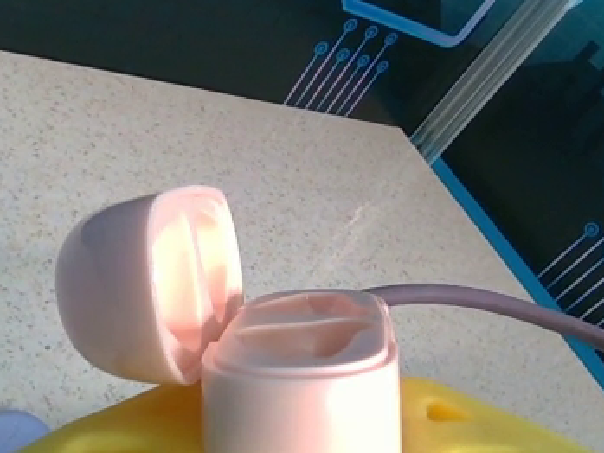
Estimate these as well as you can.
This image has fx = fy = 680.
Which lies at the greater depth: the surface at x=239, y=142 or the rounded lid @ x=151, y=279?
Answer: the surface at x=239, y=142
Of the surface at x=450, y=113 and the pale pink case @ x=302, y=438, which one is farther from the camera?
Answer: the surface at x=450, y=113
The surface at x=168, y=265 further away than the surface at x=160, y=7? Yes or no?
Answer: no
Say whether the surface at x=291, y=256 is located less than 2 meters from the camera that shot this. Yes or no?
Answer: yes
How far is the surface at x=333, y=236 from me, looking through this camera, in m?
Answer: 0.68 meters
